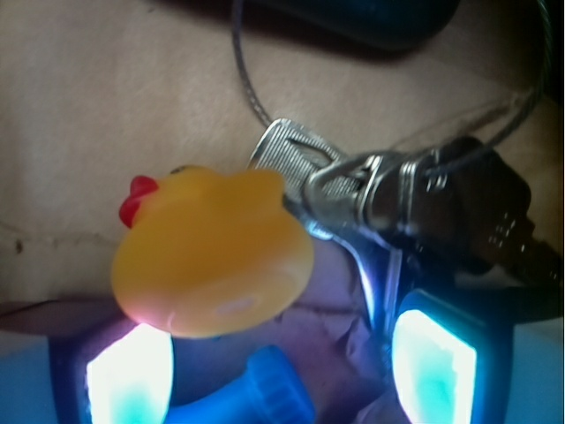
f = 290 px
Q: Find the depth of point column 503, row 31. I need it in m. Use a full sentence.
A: In camera coordinates, point column 503, row 31 has a depth of 0.066 m.
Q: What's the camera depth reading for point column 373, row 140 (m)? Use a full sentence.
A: In camera coordinates, point column 373, row 140 has a depth of 0.067 m.
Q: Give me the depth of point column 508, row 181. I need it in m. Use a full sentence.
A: The range from the camera to point column 508, row 181 is 0.062 m.
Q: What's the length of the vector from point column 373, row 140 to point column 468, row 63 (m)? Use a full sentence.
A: Taking depth into account, point column 373, row 140 and point column 468, row 63 are 0.031 m apart.
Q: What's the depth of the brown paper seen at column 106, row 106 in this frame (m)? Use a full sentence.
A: The camera sees the brown paper seen at column 106, row 106 at a depth of 0.063 m.
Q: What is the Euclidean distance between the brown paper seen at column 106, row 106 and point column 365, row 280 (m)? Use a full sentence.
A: Measured point to point, the brown paper seen at column 106, row 106 and point column 365, row 280 are 0.071 m apart.
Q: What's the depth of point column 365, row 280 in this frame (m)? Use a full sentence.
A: Point column 365, row 280 appears at a camera distance of 0.067 m.
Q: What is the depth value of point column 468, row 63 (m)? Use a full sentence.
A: The camera is separated from point column 468, row 63 by 0.066 m.
